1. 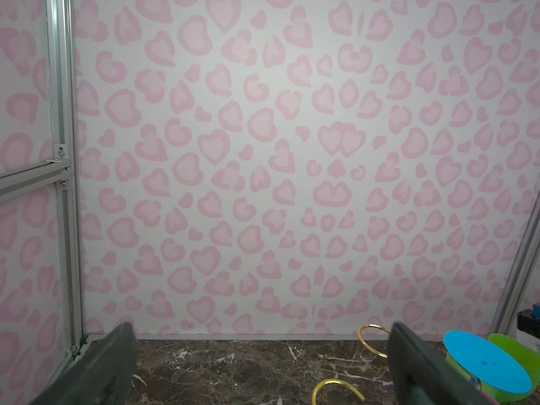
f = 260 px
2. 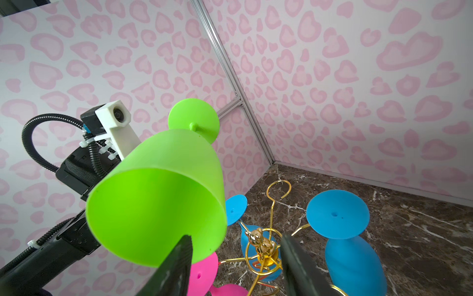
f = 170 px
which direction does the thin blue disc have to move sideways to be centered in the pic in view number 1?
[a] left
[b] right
[a] left
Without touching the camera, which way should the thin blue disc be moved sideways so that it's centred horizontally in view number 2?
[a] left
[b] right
[a] left
